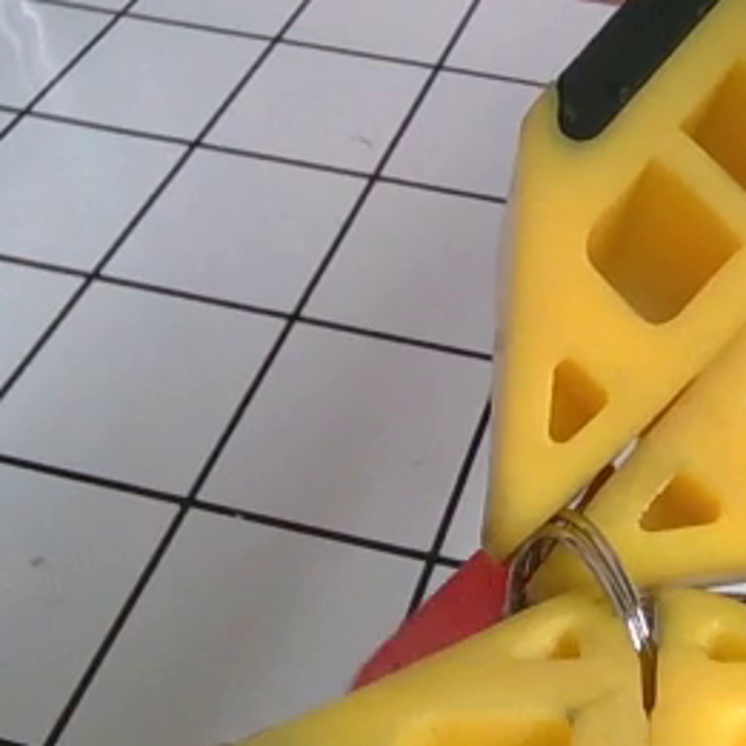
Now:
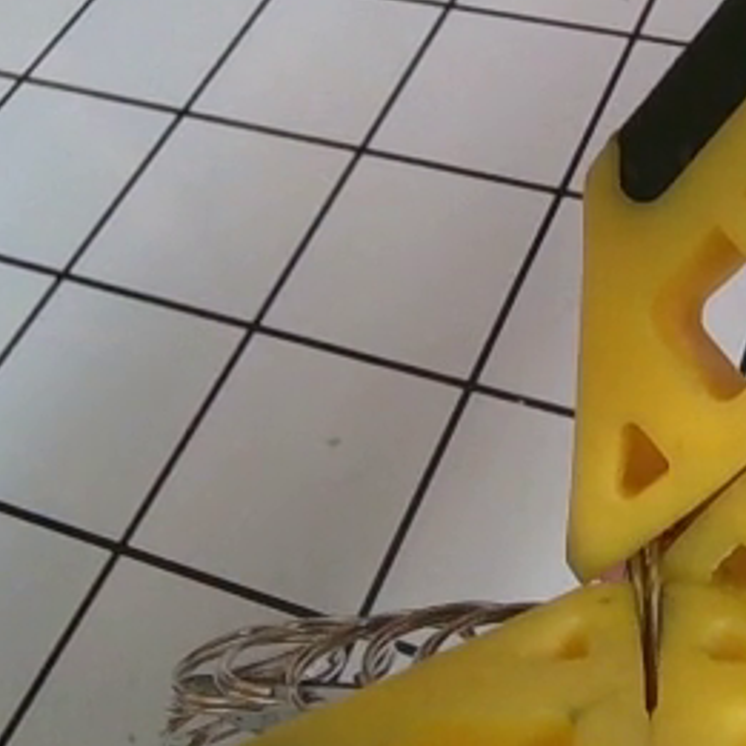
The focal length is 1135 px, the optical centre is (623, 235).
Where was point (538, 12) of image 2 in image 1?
[283, 153]
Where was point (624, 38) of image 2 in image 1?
[364, 179]
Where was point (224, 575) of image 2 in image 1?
out of view
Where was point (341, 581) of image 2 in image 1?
[31, 705]
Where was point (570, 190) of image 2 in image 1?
[302, 316]
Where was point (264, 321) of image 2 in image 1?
out of view
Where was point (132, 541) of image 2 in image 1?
out of view
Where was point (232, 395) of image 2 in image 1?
out of view
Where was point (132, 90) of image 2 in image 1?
out of view
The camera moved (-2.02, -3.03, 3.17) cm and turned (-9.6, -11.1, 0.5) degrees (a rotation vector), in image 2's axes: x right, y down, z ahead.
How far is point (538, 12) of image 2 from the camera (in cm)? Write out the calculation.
In image 1: (283, 153)
Lens distortion: small
Corrected for the turn = (283, 153) rotated by (9.6, 11.1, -0.5) degrees = (506, -34)
Shift in y = -34 - 12 = -46 px
Pixels from centre = -34 - 235 = -269 px
Depth = (focal length * move down - pixels from centre * move ahead) / shift = (1135 * (-3.03) - (-269) * 3.17) / (-46) = (-3439.05 - (-852.73)) / (-46) = -2586.32 / (-46) = 56.2 cm
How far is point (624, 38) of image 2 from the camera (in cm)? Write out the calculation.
In image 1: (364, 179)
Lens distortion: small
Corrected for the turn = (364, 179) rotated by (9.6, 11.1, -0.5) degrees = (584, -10)
Shift in y = -10 - 38 = -48 px
Pixels from centre = -10 - 235 = -245 px
Depth = (focal length * move down - pixels from centre * move ahead) / shift = (1135 * (-3.03) - (-245) * 3.17) / (-48) = (-3439.05 - (-776.65)) / (-48) = -2662.4 / (-48) = 55.5 cm
